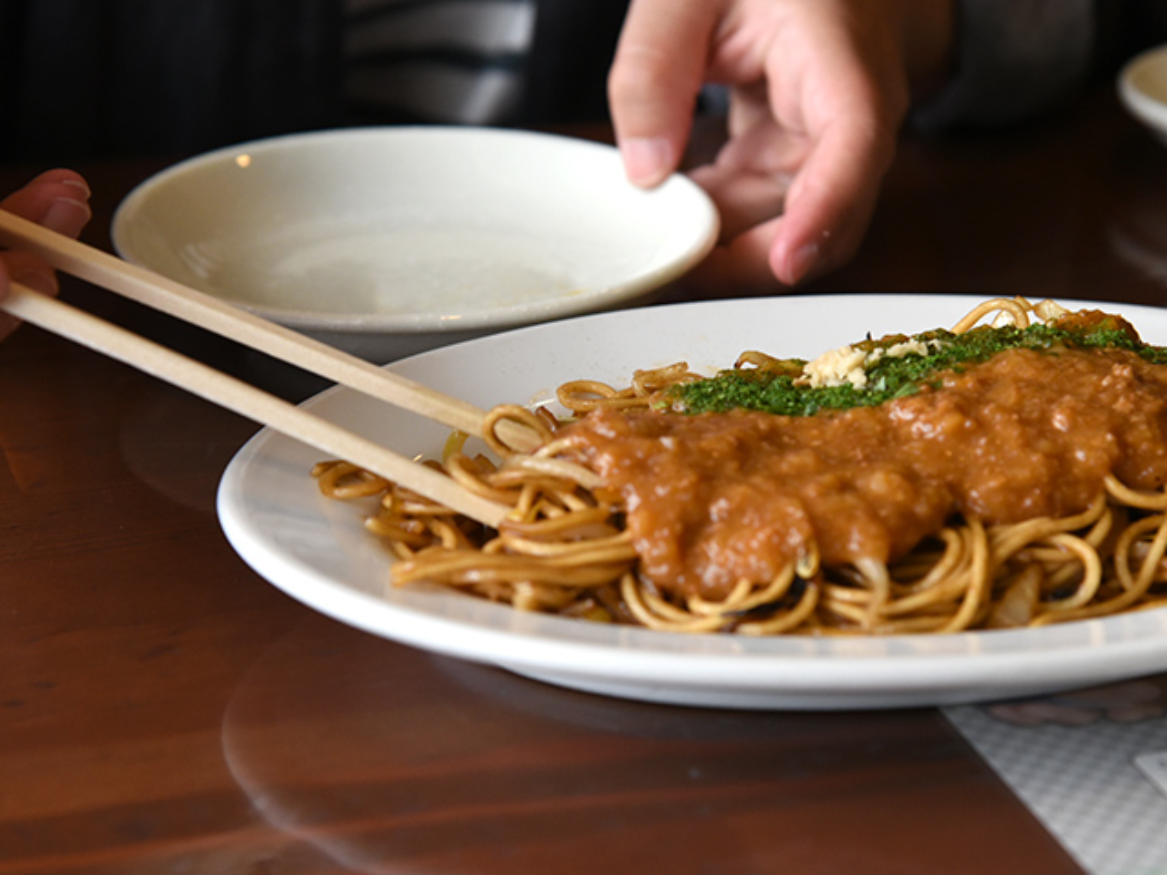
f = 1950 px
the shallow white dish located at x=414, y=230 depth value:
0.576 m.
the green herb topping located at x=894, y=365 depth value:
0.420 m.
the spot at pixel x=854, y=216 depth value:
0.550 m.
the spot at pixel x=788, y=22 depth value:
0.596 m.
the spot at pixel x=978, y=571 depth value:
0.382 m.
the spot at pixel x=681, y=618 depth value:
0.377 m.
